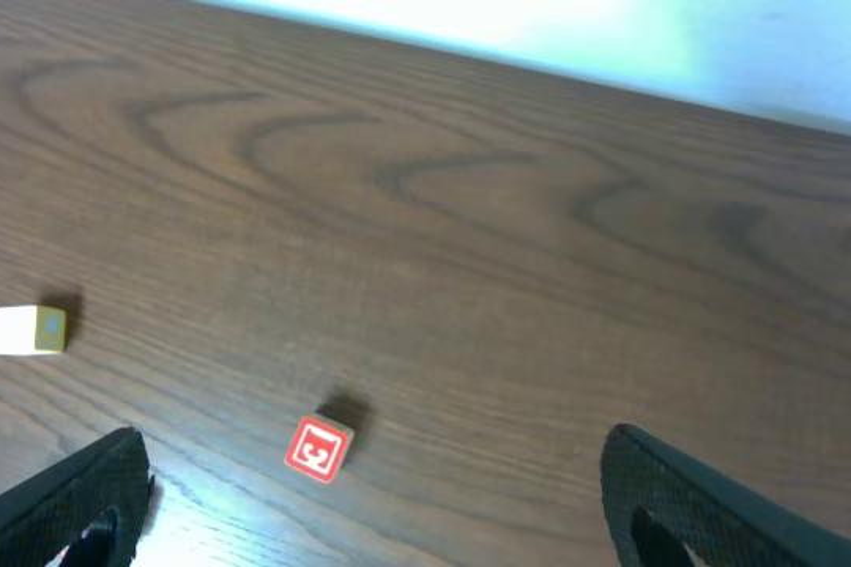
- If a tape measure were stretched from the white block at (x=29, y=328) to the red block at (x=317, y=449), which way would it unroll in the image, right or left?
= right
- If the image were flipped left-to-right, on which side of the white block at (x=29, y=328) would the red block at (x=317, y=449) be, left or right?
= left
